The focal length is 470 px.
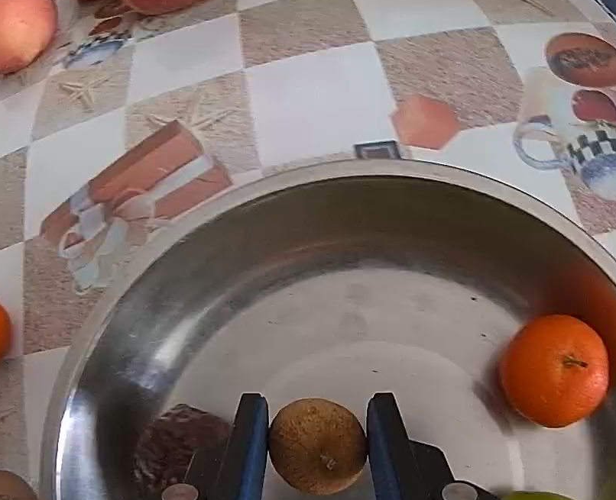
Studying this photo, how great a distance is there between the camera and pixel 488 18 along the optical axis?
0.692 ft

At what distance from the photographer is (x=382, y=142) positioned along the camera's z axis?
0.640 ft

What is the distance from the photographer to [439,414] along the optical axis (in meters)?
0.154

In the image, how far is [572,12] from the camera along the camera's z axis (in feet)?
0.684

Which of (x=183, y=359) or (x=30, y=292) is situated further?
(x=30, y=292)

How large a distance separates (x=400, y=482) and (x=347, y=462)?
0.027 metres

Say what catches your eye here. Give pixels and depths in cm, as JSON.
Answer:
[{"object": "checkered tablecloth", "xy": [307, 84], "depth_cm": 20.9}, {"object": "wide steel bowl", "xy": [192, 290], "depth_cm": 16.8}, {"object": "mandarin", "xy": [556, 370], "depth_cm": 12.6}]

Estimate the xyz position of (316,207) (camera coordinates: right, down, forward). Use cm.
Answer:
(0.3, -1.5, 16.6)

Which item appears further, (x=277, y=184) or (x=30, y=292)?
(x=30, y=292)

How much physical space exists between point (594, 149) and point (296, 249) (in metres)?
0.142

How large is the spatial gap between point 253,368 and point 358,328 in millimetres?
41

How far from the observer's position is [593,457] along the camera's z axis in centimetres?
13.4

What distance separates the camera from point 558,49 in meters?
0.198

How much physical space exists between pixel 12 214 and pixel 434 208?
207mm

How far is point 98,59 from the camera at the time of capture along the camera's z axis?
0.249 m

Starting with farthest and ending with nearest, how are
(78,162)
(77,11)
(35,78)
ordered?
(77,11) > (35,78) > (78,162)

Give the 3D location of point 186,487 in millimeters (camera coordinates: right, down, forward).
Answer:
(-23, 44, 77)

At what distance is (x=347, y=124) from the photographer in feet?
0.654
